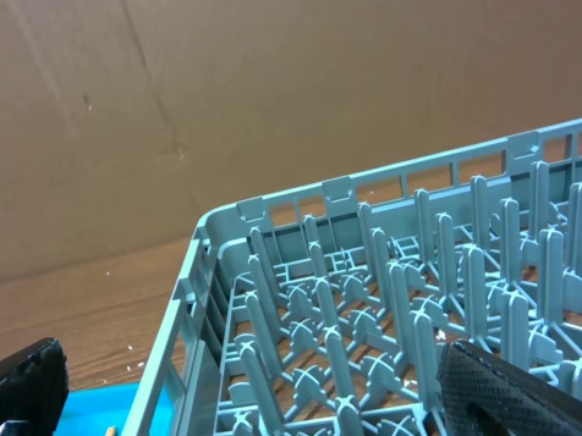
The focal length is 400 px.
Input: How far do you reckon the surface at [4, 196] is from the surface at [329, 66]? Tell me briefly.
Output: My estimate is 547 mm.
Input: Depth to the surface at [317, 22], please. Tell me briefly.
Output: The camera is 534 mm from the surface at [317, 22].
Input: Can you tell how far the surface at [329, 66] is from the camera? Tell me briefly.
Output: Around 559 mm.
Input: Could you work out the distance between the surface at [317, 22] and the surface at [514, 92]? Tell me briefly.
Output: About 301 mm apart.
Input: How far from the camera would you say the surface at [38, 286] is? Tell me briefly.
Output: Close to 609 mm.
